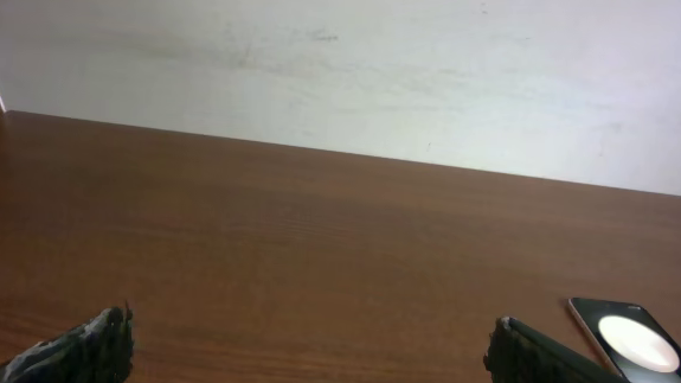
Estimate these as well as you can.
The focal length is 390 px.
> How far should the hand move laterally to line up with the phone? Measure in inches. Tell me briefly.
The lateral move that lines the hand up with the phone is 10.5in right.
> How far must you still advance to be level with the phone? Measure in inches. Tell me briefly.
Only counting the approach direction, the phone is forward of the fingertip plane by 6.1in.
